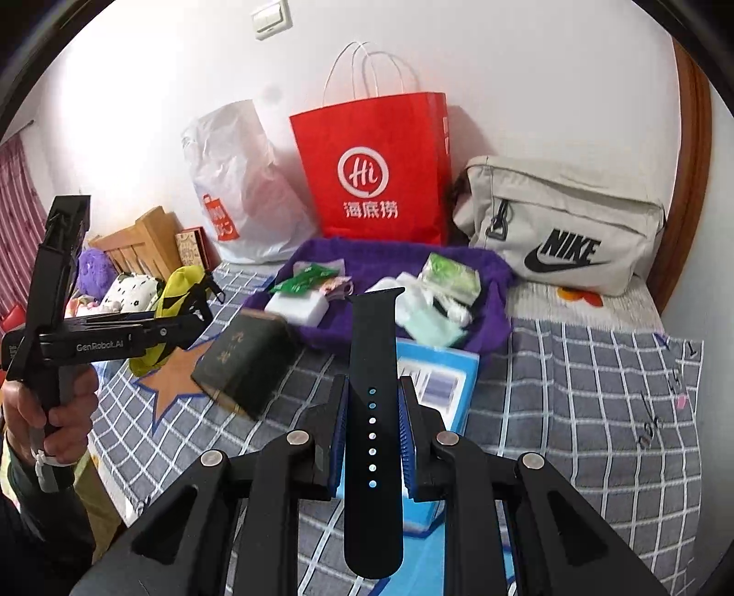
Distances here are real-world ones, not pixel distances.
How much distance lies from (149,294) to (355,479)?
4.457ft

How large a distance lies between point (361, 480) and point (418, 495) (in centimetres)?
3.0

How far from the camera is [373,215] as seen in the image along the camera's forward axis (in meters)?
0.45

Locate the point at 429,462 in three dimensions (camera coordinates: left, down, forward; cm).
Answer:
(-1.6, 4.2, 7.0)

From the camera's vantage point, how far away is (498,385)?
278 mm

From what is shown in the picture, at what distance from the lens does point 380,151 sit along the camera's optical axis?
366mm

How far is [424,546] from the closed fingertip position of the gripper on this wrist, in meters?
0.17

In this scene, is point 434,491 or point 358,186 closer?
point 434,491

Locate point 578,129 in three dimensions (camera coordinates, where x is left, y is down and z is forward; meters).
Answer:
(-0.347, -0.309, 0.304)

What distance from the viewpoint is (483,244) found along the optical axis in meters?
0.40

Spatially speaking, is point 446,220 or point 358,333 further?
point 446,220

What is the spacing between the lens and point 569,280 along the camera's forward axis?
1.148 feet

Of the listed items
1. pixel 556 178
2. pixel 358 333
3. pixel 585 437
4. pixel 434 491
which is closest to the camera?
pixel 434 491

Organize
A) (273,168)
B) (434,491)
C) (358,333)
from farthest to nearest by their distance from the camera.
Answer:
(273,168) → (358,333) → (434,491)

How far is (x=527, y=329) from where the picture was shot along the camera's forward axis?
0.32 metres

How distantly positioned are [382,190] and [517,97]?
289 millimetres

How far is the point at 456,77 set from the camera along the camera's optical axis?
33.1 centimetres

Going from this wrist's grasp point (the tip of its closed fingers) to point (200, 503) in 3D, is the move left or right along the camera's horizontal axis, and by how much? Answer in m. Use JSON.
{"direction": "left", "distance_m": 0.041}

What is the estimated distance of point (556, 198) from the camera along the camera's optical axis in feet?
1.01

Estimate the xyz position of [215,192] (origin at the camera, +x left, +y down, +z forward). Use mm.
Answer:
(277, -212, 413)

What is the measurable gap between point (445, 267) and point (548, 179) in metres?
0.20

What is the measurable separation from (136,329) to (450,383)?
240mm

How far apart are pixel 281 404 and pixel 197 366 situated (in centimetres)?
11.1

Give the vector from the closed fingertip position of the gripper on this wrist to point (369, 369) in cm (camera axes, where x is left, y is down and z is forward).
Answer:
(0.2, -1.3, -1.3)

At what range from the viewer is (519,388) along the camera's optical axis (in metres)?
0.27

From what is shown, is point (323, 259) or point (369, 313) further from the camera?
point (323, 259)

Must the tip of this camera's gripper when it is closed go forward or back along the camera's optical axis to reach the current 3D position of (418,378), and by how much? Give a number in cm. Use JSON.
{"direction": "forward", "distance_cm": 10.8}
